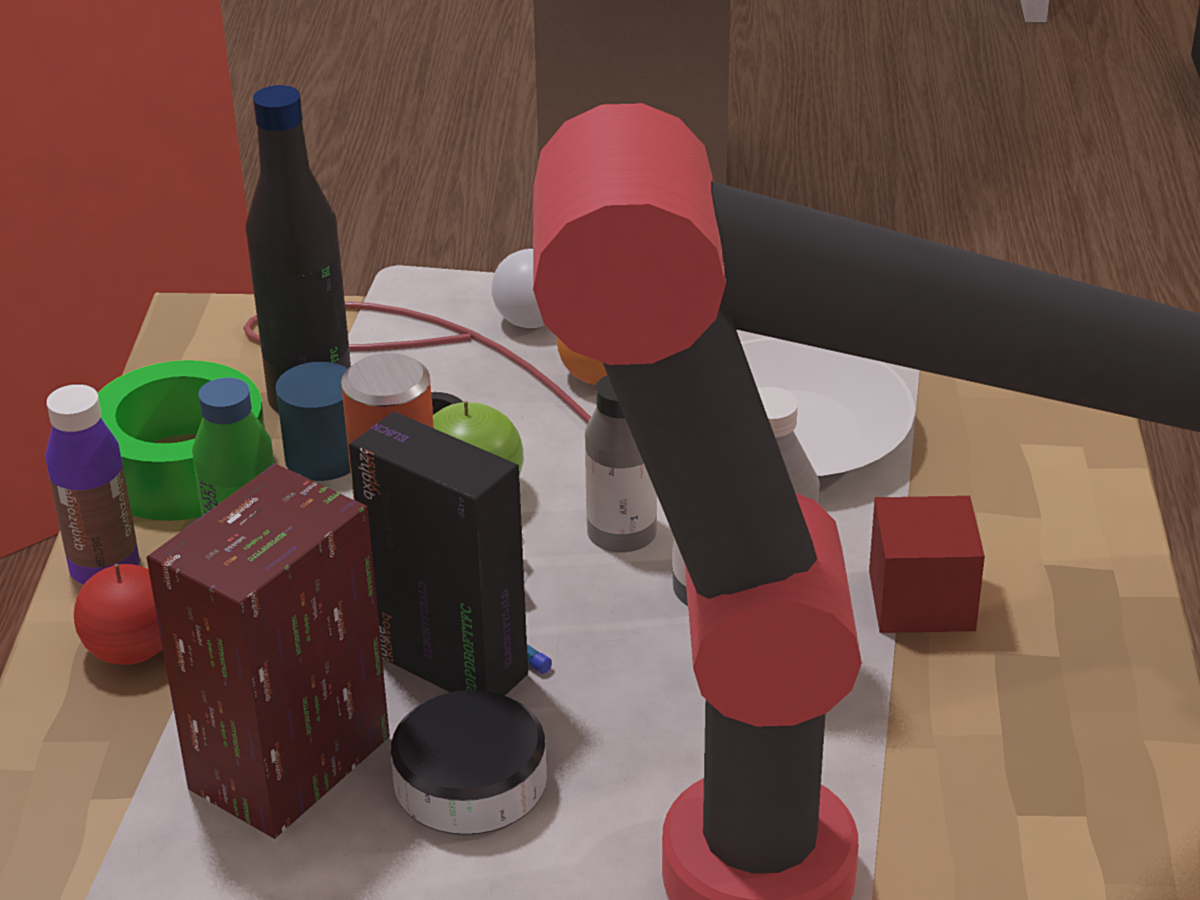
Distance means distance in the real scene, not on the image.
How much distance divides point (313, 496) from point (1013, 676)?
0.429m

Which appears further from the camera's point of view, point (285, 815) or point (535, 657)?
point (535, 657)

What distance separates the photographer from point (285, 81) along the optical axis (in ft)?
12.026

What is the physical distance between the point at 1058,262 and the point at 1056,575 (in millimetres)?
1888

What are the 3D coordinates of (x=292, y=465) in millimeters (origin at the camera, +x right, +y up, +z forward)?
(-203, -10, 1447)

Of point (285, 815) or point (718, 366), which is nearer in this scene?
point (718, 366)

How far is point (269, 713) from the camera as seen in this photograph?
1.142 m

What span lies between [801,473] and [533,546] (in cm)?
23.9

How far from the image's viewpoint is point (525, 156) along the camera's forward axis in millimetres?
3448

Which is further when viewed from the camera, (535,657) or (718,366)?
(535,657)

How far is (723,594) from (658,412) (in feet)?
0.361

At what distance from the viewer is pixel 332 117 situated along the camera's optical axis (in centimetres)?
356.1

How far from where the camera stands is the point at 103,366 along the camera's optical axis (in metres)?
2.618

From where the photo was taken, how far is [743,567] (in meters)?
0.995

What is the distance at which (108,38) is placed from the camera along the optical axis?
2.410 meters

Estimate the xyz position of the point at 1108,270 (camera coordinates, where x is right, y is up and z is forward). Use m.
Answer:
(0.733, 0.259, 3.155)

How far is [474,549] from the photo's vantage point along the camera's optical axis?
1195 millimetres
